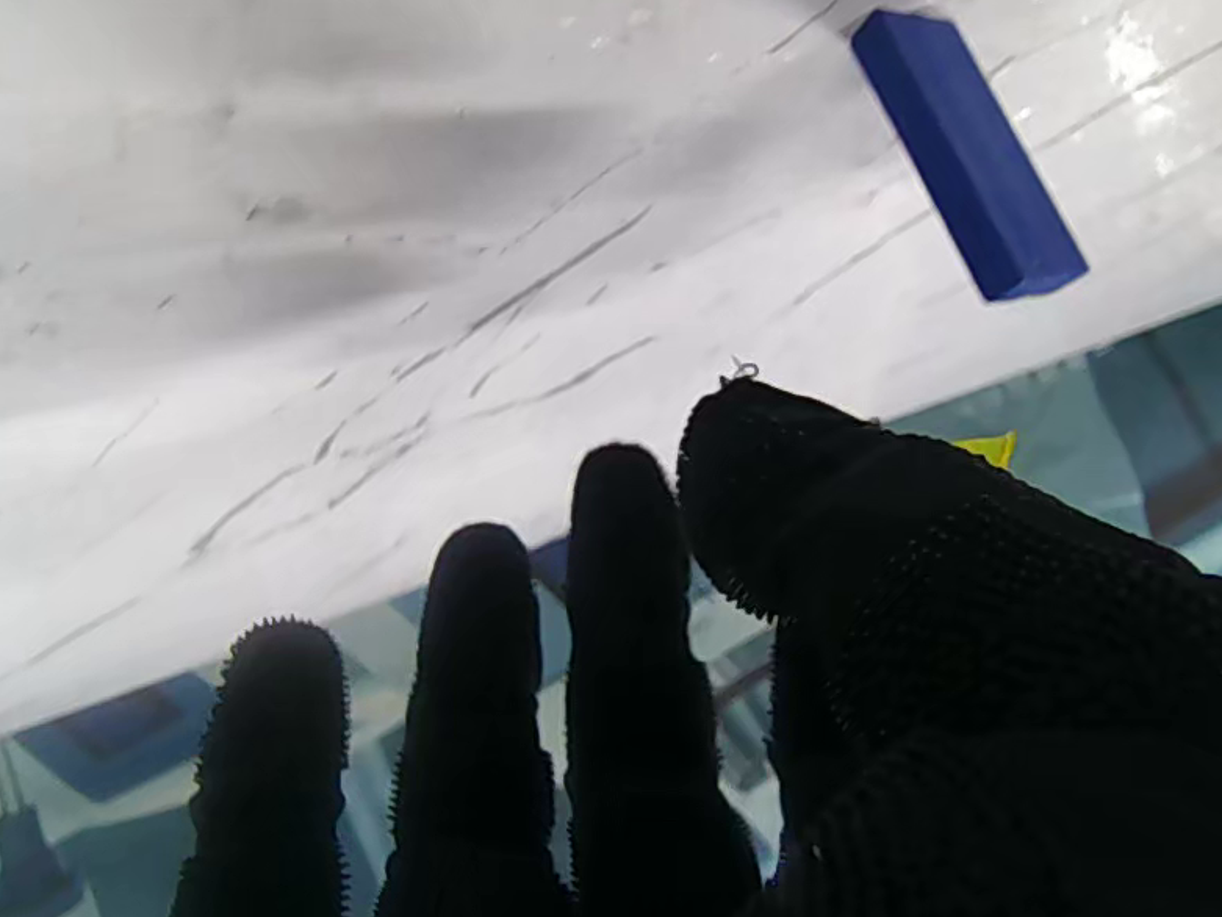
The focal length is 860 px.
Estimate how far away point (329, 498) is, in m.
0.199
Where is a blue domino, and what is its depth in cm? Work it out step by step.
Location: (969, 155)
Endpoints: (889, 9), (1042, 295)
Apparent size = √((1042 - 889)² + (295 - 9)²) = 324 px
Actual size ≈ 4.4 cm
Depth = focal length × actual size / apparent size = 860 × 4.4 / 324 = 11.7 cm
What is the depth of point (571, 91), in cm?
10.3
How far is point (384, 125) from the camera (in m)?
0.096
